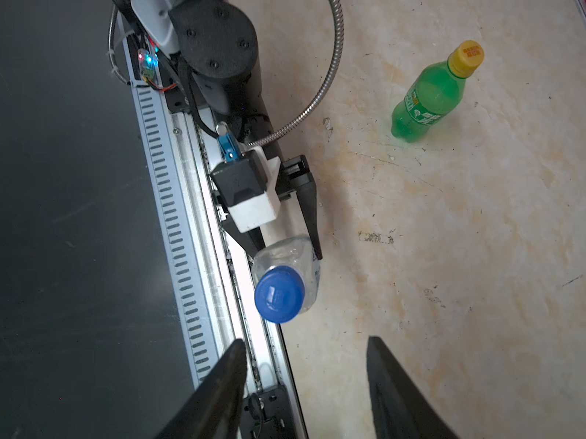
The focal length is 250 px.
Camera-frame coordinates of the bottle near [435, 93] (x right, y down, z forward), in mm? [160, -142, 308]
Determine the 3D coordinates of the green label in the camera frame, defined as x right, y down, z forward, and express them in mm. [158, -126, 336]
